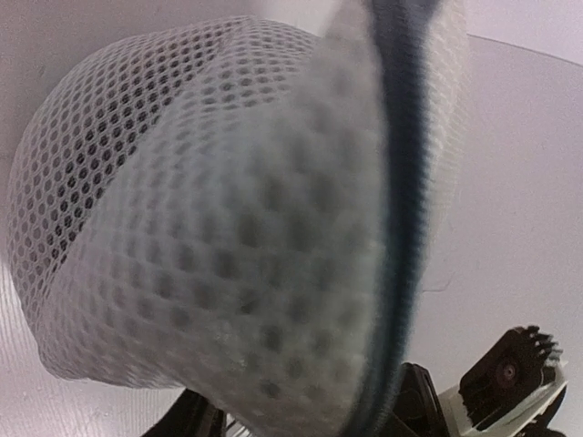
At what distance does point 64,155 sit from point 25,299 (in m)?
0.059

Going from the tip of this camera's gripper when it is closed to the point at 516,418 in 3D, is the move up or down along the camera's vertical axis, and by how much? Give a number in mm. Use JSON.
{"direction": "down", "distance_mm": 49}

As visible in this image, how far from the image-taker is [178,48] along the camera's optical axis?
11.0 cm

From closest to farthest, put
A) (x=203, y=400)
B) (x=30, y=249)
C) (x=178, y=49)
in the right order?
(x=203, y=400) → (x=30, y=249) → (x=178, y=49)

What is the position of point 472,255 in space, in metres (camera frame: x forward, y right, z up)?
(0.612, 0.425, -0.094)

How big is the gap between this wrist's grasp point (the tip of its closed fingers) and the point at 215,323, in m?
0.051

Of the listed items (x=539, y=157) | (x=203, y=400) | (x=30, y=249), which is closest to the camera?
(x=203, y=400)

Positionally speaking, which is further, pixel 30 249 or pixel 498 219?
pixel 498 219

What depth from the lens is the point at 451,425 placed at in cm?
12.6

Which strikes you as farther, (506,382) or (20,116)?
(506,382)

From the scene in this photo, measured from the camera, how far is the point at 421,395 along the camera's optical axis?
14.5 cm

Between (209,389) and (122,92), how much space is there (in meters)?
0.103

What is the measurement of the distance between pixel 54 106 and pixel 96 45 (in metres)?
0.033

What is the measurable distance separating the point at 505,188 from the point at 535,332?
0.613 m

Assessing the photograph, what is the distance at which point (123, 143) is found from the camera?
100mm

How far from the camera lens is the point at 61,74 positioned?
92 millimetres

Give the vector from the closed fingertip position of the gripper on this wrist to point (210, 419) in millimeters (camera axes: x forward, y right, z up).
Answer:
(-27, -18, 0)

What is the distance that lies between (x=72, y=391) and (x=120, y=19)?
0.629 feet

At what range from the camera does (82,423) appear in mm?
133

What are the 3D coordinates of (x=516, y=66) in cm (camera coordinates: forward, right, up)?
(53.7, 55.3, 34.9)

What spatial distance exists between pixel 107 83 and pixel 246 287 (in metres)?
0.097

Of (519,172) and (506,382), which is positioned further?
(519,172)

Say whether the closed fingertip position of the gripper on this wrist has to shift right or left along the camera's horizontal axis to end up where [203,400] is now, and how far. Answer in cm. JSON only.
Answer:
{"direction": "left", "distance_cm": 1.9}

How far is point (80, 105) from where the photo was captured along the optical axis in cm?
9.4

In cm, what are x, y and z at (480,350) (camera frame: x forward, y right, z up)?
(59.7, 47.3, -32.8)

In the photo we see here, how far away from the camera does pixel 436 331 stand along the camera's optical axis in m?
0.649

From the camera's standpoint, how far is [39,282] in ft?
0.291
